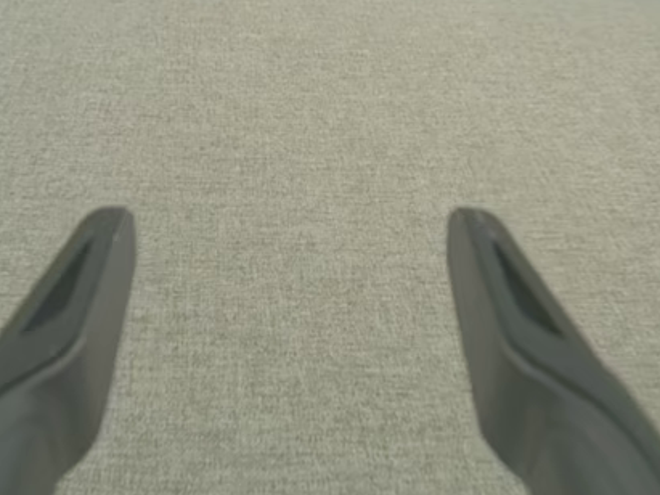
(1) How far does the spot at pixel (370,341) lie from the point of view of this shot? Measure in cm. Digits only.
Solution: 23.0
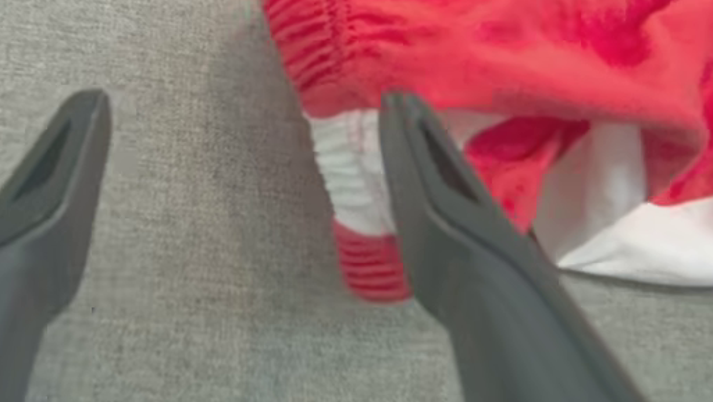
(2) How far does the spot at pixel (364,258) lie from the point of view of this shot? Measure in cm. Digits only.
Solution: 15.3
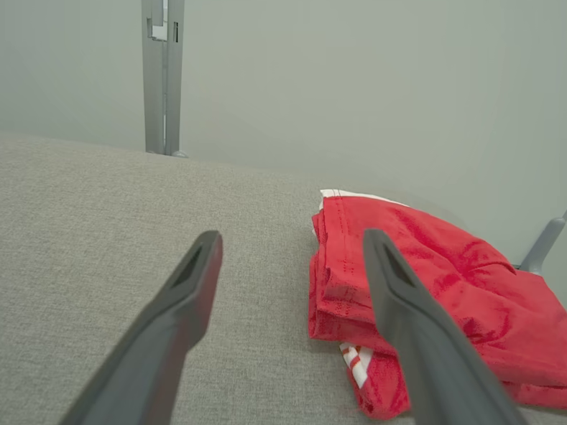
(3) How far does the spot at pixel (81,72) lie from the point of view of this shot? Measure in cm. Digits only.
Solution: 68.8
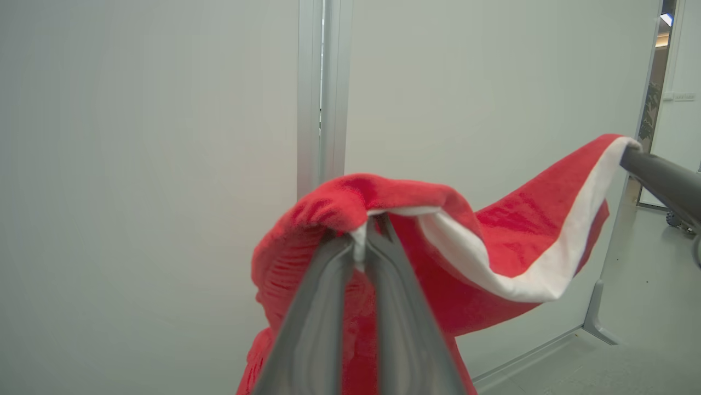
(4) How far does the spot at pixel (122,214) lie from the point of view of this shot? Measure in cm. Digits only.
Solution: 28.5
